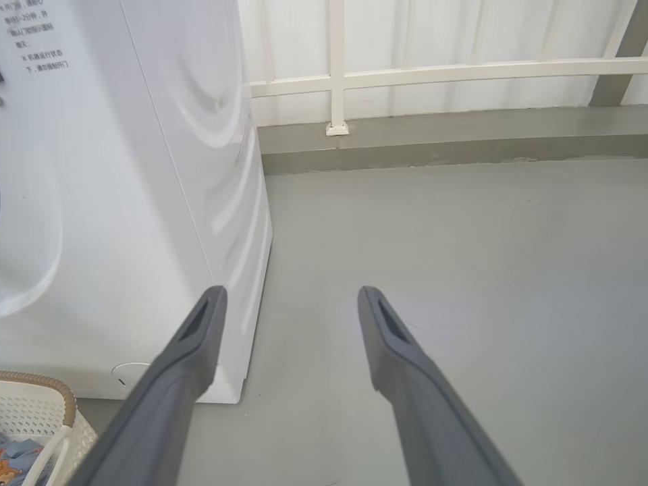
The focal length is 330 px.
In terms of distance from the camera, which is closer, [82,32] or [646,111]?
[82,32]

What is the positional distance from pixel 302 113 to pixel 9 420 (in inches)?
39.12

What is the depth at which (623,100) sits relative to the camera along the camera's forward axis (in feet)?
3.561

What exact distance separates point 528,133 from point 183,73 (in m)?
0.971

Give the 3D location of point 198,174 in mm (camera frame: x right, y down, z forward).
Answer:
(-129, -71, 330)

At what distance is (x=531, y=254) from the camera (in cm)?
69.1

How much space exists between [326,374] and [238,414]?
13.8 centimetres

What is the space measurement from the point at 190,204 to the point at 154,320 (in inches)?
5.11

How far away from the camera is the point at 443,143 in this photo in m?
0.959

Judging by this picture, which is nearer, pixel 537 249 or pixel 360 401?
pixel 360 401

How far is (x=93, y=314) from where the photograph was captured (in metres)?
0.323

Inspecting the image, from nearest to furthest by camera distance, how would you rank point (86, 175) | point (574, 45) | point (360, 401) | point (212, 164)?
point (86, 175)
point (212, 164)
point (360, 401)
point (574, 45)

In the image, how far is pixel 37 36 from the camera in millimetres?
166

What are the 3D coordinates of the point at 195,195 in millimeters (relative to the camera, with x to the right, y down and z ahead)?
(-128, -47, 318)

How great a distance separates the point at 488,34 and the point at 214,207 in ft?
3.134

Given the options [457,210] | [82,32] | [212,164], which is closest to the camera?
[82,32]

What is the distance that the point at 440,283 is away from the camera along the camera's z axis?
0.644 metres

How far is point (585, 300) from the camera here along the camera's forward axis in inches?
23.54

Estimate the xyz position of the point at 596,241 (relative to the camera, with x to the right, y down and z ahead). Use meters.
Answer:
(0.535, -0.003, 0.711)

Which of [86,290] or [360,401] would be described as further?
[360,401]

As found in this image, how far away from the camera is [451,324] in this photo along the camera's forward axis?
1.875 feet

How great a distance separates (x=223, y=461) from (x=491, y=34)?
3.774 ft

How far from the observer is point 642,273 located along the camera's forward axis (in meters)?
0.636
